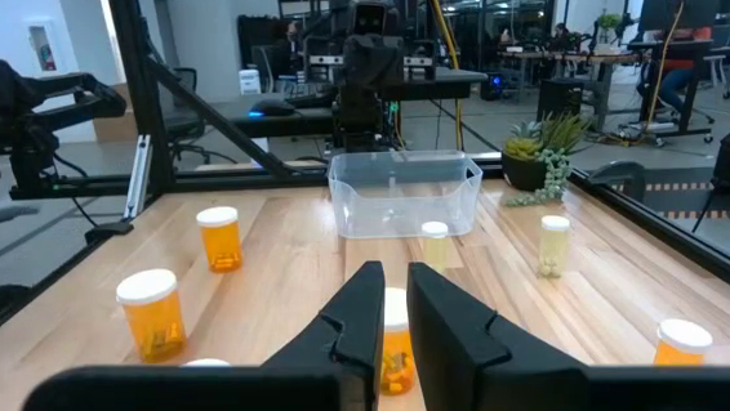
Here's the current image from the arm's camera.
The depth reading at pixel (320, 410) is 1.4 inches.
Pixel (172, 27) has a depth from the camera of 177.1 inches.
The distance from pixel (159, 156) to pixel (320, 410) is 30.4 inches.
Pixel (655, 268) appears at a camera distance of 17.8 inches.
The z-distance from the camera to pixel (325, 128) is 41.1 inches.
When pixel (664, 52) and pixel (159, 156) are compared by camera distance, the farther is pixel (664, 52).
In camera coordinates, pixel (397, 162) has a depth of 25.5 inches.
